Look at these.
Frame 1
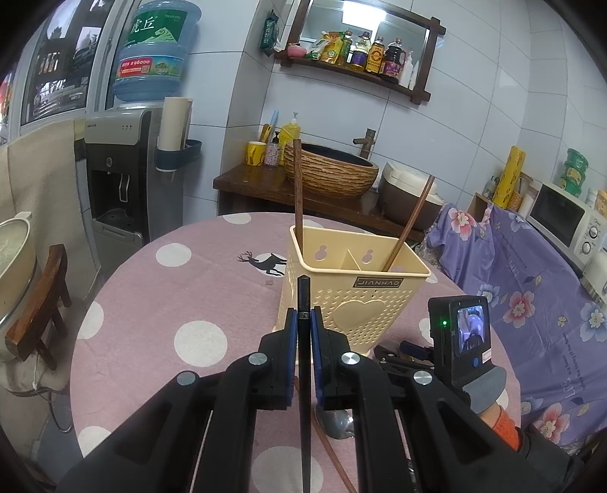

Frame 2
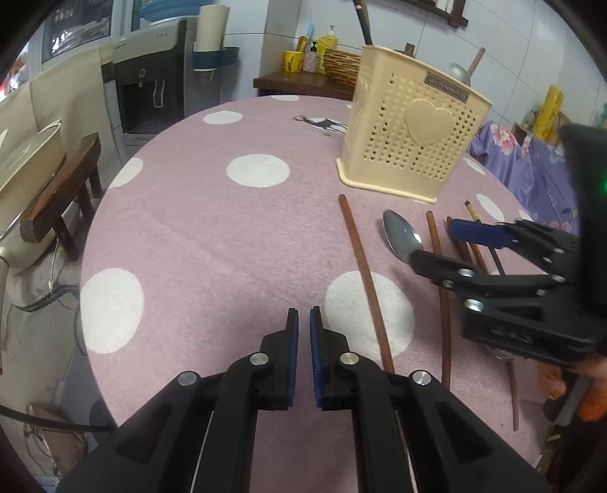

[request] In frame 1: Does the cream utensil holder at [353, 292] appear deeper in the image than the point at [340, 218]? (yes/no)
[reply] no
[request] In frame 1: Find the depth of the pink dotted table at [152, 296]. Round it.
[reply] about 29 cm
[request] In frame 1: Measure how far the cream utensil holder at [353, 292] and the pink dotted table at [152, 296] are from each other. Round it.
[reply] about 28 cm
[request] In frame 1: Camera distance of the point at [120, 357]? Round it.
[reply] about 19 cm
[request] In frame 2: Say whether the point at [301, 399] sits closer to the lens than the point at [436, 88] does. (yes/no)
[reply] yes
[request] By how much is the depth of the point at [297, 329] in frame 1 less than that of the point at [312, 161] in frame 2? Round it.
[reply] 17 cm
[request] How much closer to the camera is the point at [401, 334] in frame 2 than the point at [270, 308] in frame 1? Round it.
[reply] 19 cm
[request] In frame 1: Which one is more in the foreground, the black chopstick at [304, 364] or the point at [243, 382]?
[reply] the point at [243, 382]
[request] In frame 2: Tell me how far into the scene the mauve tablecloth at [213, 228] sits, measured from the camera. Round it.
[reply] about 18 cm
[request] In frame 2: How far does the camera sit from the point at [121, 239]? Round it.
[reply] about 16 cm
